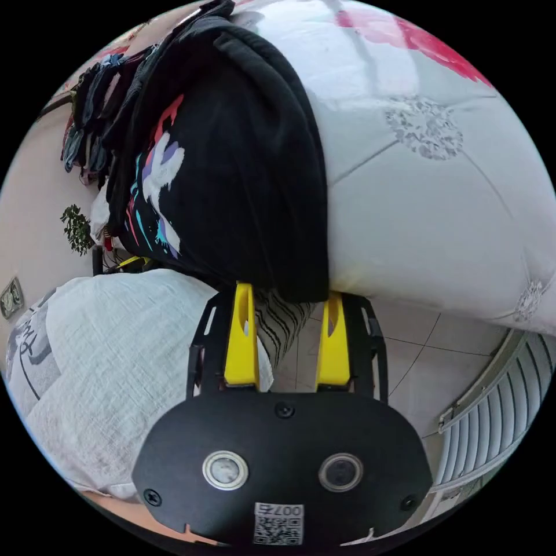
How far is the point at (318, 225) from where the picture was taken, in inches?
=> It's 2.5 in away.
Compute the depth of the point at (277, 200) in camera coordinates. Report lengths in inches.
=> About 2.5 in from the camera.
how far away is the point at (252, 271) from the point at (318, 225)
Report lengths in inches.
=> Best guess: 1.8 in.
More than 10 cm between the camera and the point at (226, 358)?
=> No.
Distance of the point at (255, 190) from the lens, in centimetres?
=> I'd estimate 6.3 cm.
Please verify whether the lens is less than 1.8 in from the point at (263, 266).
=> No.
